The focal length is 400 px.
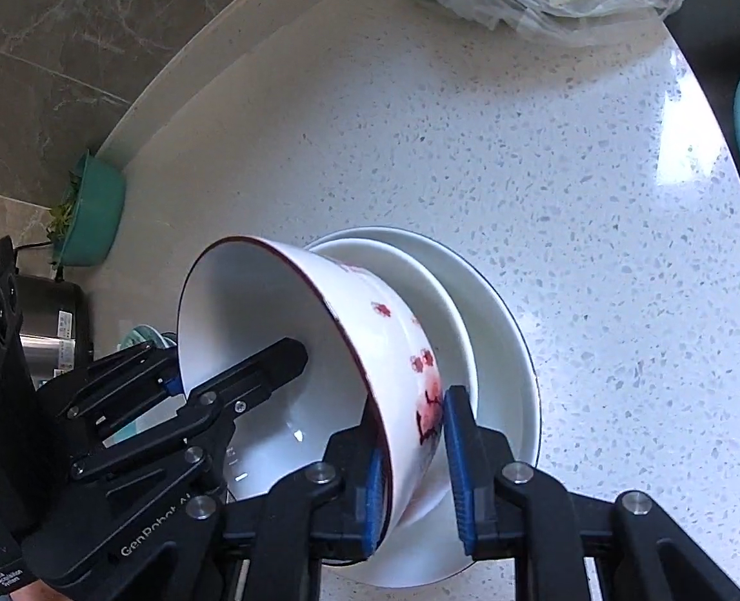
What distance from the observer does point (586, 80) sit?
169mm

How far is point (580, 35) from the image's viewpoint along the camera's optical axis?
15.2 centimetres

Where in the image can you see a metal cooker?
(51, 315)

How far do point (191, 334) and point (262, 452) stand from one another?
6.1 centimetres

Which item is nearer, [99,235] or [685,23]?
[685,23]

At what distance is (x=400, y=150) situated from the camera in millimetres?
231

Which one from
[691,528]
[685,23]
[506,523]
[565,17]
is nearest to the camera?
[506,523]

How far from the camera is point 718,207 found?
4.99 inches

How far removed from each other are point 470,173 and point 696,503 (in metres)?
0.206

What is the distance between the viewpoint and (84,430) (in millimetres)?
114

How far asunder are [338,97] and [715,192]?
255 mm

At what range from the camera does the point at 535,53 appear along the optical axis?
18.7cm

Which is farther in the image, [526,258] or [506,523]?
[526,258]

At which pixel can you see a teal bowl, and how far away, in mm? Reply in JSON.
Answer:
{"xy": [90, 218], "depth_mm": 466}

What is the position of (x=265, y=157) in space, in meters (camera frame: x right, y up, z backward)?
(-0.089, 0.118, -0.309)

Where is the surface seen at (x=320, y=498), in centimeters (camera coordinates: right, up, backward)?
(-1.1, -4.1, -7.5)

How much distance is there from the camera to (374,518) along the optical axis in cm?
7.4

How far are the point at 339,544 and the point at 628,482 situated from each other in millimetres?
145

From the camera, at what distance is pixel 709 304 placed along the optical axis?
0.417 ft
